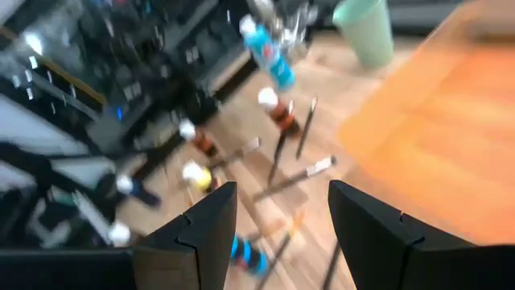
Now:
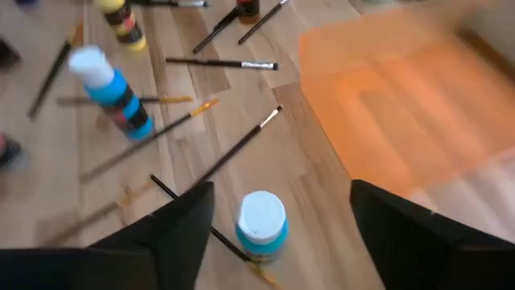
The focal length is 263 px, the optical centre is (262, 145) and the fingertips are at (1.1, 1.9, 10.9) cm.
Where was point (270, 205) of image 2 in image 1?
out of view
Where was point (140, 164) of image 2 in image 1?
out of view
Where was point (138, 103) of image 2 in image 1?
[249, 247]
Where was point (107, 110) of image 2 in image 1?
[232, 264]
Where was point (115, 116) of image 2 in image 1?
[239, 266]
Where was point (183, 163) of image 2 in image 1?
[303, 280]
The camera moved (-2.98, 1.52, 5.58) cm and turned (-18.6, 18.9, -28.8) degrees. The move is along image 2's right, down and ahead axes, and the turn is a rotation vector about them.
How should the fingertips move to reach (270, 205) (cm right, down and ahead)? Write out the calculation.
In image 1: out of view, so can't triangulate
Depth ≈ 14.2 cm
Right of the camera = (x - centre x) * depth / focal length = (270 - 262) * 14.2 / 263 = 0.4 cm
Down from the camera = (y - centre y) * depth / focal length = (205 - 145) * 14.2 / 263 = 3.2 cm
Offset = (right, down, depth) - fingertips = (0.4, 3.2, 14.2) - (1.1, 1.9, 10.9) = (-0.7, 1.3, 3.3) cm
Between the fingers? no
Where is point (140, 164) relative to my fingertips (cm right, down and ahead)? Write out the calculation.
In image 1: out of view, so can't triangulate
Depth ≈ 26.9 cm
Right of the camera = (x - centre x) * depth / focal length = (140 - 262) * 26.9 / 263 = -12.5 cm
Down from the camera = (y - centre y) * depth / focal length = (164 - 145) * 26.9 / 263 = 1.9 cm
Offset = (right, down, depth) - fingertips = (-12.5, 1.9, 26.9) - (1.1, 1.9, 10.9) = (-13.6, 0.0, 16.0) cm
Between the fingers? no
